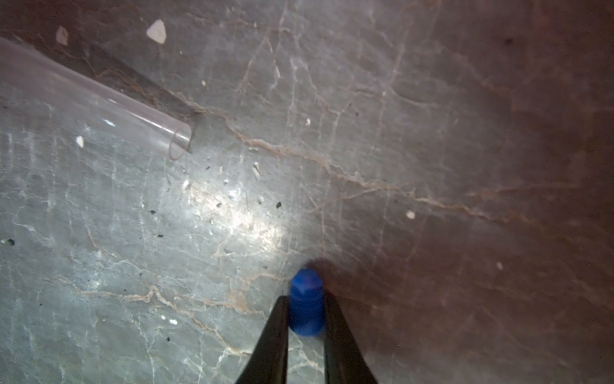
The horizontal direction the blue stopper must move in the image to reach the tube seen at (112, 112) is left.
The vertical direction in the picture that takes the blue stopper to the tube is up.
